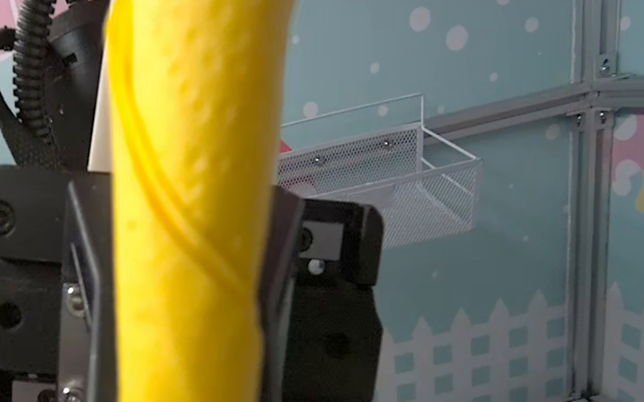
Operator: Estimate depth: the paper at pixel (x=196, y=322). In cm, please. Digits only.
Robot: 5.0
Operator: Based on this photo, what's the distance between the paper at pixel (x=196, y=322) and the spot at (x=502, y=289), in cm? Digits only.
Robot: 92.0
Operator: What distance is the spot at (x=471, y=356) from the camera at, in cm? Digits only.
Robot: 92.7
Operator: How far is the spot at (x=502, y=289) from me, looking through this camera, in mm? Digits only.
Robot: 922
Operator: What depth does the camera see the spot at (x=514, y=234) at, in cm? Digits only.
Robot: 91.1
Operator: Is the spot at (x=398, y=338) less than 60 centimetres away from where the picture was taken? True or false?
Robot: false
